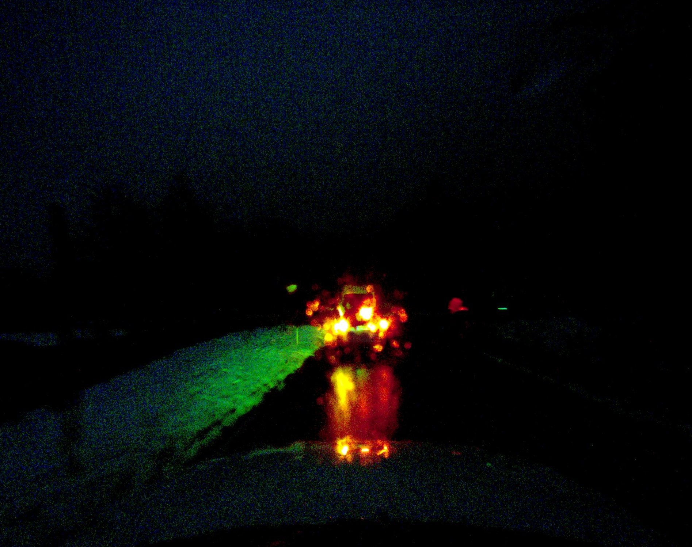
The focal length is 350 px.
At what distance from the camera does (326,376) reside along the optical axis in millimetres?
7540

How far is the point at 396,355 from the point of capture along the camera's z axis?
420 inches

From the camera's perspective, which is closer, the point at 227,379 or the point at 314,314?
the point at 227,379

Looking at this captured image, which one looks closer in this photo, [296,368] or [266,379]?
[266,379]

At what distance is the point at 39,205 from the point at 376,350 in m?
9.24

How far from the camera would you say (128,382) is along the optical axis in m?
6.33

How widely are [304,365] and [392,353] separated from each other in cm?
333

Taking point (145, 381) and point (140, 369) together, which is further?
point (140, 369)

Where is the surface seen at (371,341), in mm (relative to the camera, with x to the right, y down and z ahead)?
(780, 2070, 10888)

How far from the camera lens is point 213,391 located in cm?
566

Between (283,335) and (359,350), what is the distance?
5150mm

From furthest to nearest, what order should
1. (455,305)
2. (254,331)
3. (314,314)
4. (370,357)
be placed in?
1. (455,305)
2. (314,314)
3. (254,331)
4. (370,357)

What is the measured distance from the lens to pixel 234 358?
890 cm

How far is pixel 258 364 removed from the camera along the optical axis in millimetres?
8136

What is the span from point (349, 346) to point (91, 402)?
7.01m

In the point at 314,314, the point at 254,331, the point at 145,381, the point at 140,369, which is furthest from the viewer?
the point at 314,314

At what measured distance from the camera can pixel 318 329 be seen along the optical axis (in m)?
19.5

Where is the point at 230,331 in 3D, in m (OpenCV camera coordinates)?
(-5.48, 2.73, 16.81)

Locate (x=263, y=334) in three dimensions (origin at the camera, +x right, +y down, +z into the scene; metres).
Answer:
(-3.65, 2.64, 15.65)

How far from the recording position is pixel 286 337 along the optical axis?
14.6m

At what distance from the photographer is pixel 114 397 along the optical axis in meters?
5.28

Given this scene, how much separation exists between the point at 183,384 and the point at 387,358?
19.6ft

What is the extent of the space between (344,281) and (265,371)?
11.9 meters
